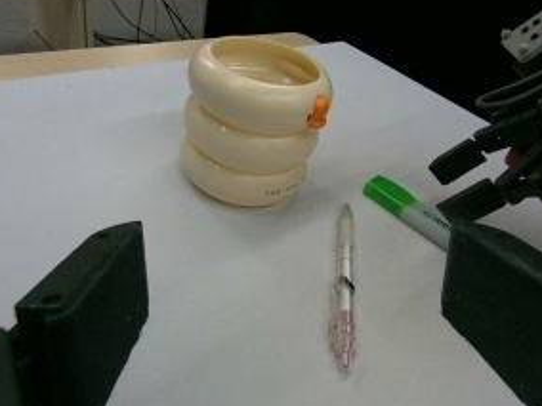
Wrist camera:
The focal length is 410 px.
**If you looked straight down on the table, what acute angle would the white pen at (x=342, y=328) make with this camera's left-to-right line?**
81°.

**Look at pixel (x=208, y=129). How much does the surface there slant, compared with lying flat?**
78°.

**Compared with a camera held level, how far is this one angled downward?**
38°.

